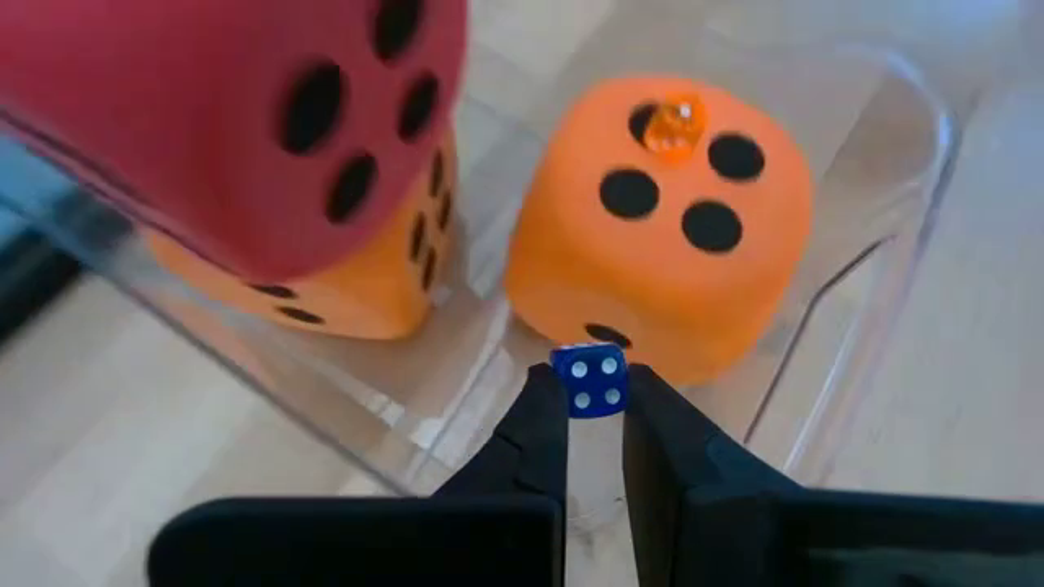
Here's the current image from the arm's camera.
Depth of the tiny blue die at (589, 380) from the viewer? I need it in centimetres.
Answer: The distance between the lens and the tiny blue die at (589, 380) is 10.0 centimetres.
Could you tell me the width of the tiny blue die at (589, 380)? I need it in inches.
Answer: Measured across, the tiny blue die at (589, 380) comes to 0.5 inches.
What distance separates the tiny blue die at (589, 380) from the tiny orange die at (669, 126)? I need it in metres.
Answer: Straight-line distance, the tiny blue die at (589, 380) to the tiny orange die at (669, 126): 0.121 metres.
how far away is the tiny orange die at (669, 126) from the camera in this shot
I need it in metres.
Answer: The estimated depth of the tiny orange die at (669, 126) from the camera is 0.186 metres.
